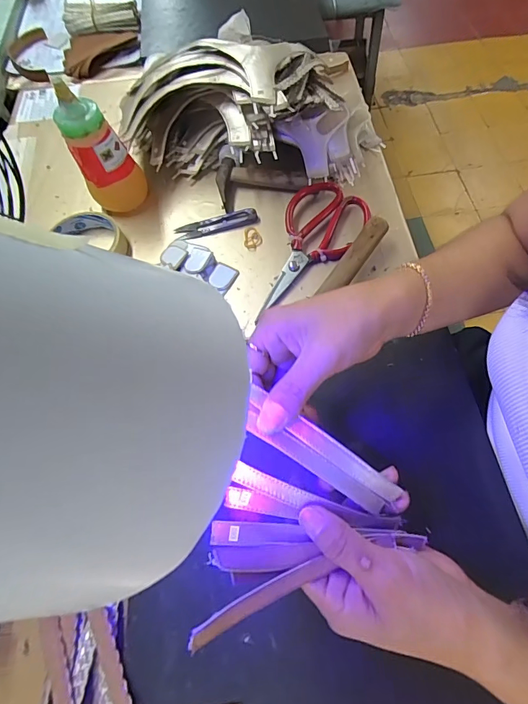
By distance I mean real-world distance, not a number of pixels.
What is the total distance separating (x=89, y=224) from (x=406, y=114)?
1506 millimetres

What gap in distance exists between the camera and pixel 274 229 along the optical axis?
489 millimetres

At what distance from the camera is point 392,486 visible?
0.264 metres

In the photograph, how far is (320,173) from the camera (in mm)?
480

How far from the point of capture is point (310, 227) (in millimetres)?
466

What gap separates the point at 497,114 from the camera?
1438mm

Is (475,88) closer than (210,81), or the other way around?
(210,81)

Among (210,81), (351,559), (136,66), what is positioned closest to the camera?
(351,559)

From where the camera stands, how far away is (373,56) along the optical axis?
3.657ft

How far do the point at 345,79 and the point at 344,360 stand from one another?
558 mm

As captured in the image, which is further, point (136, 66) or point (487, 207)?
point (487, 207)

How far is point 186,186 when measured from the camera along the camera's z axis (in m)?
0.520

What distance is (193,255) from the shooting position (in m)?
0.462

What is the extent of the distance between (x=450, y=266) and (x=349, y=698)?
314mm

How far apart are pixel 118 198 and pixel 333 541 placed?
1.474ft

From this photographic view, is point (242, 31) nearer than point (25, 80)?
Yes

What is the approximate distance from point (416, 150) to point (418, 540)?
155.5 centimetres

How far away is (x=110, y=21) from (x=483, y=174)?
4.247 feet

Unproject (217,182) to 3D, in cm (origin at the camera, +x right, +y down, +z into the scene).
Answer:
(-5.5, -21.3, 49.1)

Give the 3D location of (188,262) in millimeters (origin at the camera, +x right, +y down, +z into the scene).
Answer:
(-83, -105, 460)

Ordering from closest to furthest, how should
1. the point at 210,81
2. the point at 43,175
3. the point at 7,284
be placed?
the point at 7,284 → the point at 210,81 → the point at 43,175

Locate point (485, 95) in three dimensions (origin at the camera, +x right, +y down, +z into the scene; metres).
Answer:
(0.926, -1.072, 1.499)

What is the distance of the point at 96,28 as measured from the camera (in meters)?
0.653
